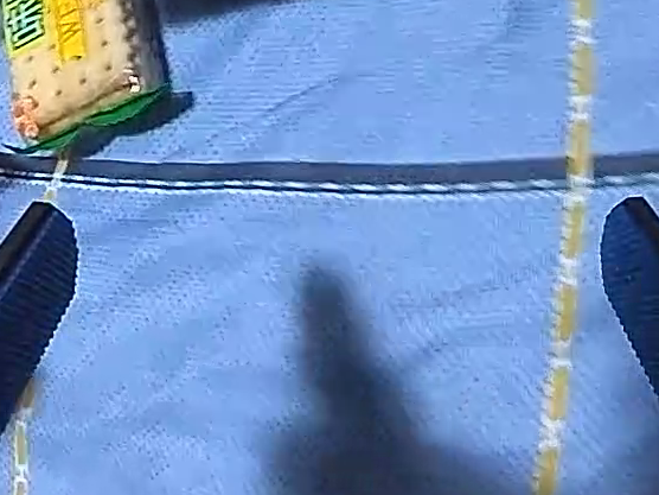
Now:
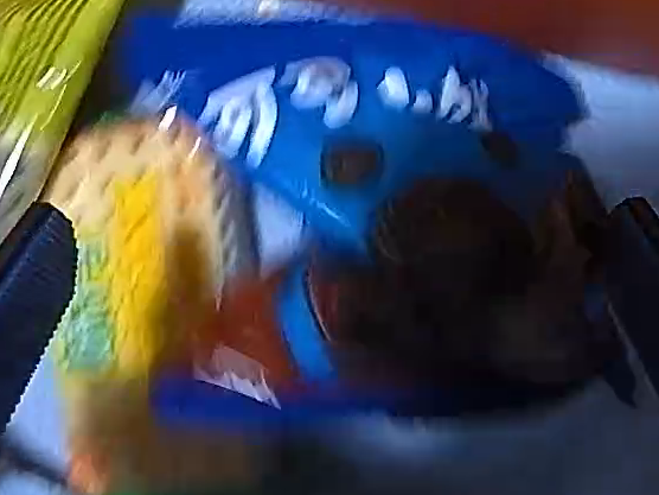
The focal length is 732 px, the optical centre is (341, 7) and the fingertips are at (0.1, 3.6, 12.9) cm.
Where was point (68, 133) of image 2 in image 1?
out of view
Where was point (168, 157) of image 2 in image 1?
out of view
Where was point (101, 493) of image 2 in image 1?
[37, 137]
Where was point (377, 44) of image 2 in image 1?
out of view
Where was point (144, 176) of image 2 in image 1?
out of view
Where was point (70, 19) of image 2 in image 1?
out of view
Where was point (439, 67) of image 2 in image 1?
out of view
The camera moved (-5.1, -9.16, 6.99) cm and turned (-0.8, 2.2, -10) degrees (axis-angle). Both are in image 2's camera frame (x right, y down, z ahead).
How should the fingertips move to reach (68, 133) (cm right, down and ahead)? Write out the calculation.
In image 1: out of view, so can't triangulate
Estimated depth ≈ 16.6 cm
Right of the camera ≈ -6.6 cm
Down from the camera ≈ 3.0 cm
From the fingertips = (right, down, depth) - fingertips = (-6.6, 3.0, 16.6) - (0.1, 3.6, 12.9) = (-6.7, -0.6, 3.7) cm
If I closed now, would that point be between the fingertips? no
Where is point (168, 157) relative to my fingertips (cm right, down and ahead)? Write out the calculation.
In image 1: out of view, so can't triangulate
Estimated depth ≈ 15.9 cm
Right of the camera ≈ -3.9 cm
Down from the camera ≈ 3.4 cm
From the fingertips = (right, down, depth) - fingertips = (-3.9, 3.4, 15.9) - (0.1, 3.6, 12.9) = (-4.0, -0.2, 3.0) cm
If I closed now, would that point be between the fingertips? no
